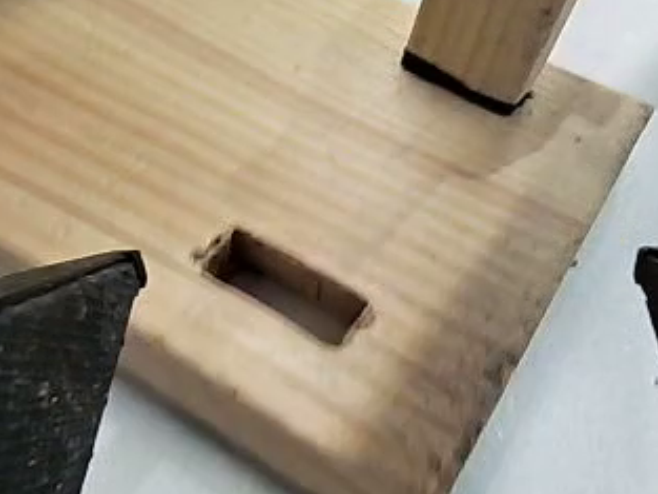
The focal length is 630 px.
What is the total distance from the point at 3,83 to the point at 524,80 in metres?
0.14

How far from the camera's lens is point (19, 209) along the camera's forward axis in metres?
0.15

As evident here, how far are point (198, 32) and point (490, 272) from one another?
11.5cm

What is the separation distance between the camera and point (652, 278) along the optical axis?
0.09 meters

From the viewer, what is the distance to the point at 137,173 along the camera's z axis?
15.9 centimetres

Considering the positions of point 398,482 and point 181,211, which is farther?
point 181,211

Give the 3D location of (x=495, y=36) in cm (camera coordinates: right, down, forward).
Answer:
(4.6, -5.8, 17.0)

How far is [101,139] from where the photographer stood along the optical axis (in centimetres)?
16.5

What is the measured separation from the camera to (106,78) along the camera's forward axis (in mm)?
179

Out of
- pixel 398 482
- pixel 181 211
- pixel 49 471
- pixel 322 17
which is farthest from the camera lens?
pixel 322 17

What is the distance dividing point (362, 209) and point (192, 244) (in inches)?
1.62

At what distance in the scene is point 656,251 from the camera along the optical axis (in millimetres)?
90

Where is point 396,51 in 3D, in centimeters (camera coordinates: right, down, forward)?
(2.1, -6.0, 19.3)

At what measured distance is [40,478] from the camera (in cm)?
7.4

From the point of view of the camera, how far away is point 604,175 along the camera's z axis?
0.17m

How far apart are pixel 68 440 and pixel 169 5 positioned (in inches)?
6.18

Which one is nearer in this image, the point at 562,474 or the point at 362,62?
the point at 562,474

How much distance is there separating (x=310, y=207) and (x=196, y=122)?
41 millimetres

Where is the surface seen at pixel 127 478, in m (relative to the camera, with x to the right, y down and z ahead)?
(-0.041, 0.047, 0.134)

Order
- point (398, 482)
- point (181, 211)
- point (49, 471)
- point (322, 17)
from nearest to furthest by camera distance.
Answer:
point (49, 471)
point (398, 482)
point (181, 211)
point (322, 17)

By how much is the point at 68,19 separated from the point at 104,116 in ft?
0.15

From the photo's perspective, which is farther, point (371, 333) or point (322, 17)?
point (322, 17)

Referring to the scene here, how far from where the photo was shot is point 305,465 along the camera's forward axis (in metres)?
0.13
